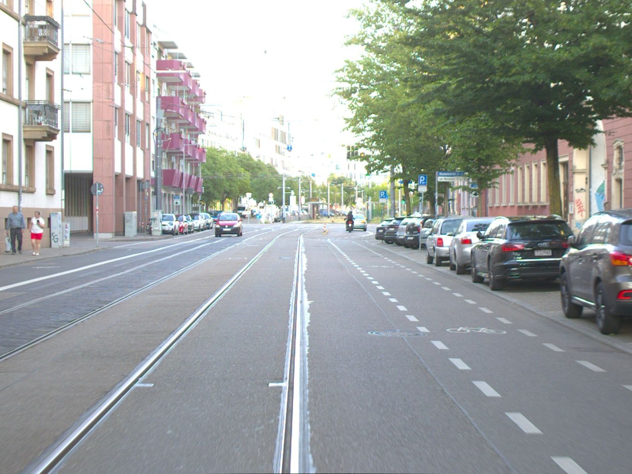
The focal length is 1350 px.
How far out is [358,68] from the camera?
2538 inches

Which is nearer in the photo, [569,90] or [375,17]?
[569,90]

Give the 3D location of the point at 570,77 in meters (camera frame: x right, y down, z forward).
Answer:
(5.98, -3.72, 31.77)

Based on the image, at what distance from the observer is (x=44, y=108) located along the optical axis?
176ft

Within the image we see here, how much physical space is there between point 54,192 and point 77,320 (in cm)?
3733

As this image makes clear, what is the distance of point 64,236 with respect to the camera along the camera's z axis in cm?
5738

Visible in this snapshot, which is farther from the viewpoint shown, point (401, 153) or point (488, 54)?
point (401, 153)

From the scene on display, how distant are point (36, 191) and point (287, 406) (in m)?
42.5

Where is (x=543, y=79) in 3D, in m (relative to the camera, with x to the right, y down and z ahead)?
(4.60, -3.16, 27.37)

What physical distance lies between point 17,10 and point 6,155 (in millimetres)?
5455

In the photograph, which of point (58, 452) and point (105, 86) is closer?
point (58, 452)

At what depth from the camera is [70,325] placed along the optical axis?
18123 mm

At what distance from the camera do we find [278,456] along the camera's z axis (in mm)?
8456

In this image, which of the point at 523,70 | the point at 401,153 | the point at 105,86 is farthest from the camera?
the point at 105,86

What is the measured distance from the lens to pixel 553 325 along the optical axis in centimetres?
1945

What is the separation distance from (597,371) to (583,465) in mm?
5408

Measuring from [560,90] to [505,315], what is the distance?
457 inches

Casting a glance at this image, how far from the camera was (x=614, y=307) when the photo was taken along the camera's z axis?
57.8ft

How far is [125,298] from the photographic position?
23.6 m

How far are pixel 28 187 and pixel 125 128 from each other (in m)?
29.3

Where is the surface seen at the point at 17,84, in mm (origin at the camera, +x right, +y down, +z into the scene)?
(-10650, -5394, 48269)

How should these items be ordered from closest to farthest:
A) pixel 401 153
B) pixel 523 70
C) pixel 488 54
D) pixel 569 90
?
pixel 523 70 → pixel 488 54 → pixel 569 90 → pixel 401 153

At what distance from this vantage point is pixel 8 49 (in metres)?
46.9
